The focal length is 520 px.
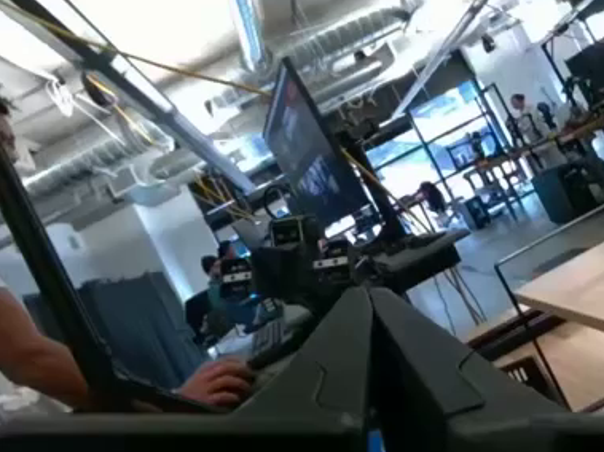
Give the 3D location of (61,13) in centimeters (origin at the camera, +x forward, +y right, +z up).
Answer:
(263.8, -121.1, 107.4)

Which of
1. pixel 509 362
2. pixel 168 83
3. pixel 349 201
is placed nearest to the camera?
pixel 509 362

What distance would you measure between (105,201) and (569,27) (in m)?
4.680

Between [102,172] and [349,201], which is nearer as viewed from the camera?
[349,201]

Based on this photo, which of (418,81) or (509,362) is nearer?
(509,362)

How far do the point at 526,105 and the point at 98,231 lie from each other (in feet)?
13.949

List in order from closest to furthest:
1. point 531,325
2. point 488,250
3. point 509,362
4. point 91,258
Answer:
point 509,362 → point 531,325 → point 488,250 → point 91,258

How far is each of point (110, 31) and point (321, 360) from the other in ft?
12.464

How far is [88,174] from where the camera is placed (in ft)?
16.196

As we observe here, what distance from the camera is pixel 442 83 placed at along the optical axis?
5047 millimetres

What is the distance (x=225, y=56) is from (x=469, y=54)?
2385 mm

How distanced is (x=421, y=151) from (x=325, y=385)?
5.173 meters

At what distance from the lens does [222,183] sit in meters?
5.096

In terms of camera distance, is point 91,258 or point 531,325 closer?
point 531,325

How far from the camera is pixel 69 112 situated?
409.6 cm

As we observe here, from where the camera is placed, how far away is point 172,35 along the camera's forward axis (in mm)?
3757

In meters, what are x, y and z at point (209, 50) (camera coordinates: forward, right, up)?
(4.200, -0.743, 1.424)

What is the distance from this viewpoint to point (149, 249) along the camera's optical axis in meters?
5.026

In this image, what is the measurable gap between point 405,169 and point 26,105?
3.301m

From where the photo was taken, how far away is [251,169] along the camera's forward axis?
190.70 inches

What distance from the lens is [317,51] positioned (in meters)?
4.685

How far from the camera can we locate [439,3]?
4561mm

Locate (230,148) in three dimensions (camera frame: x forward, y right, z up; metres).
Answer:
(4.805, -0.655, 0.713)
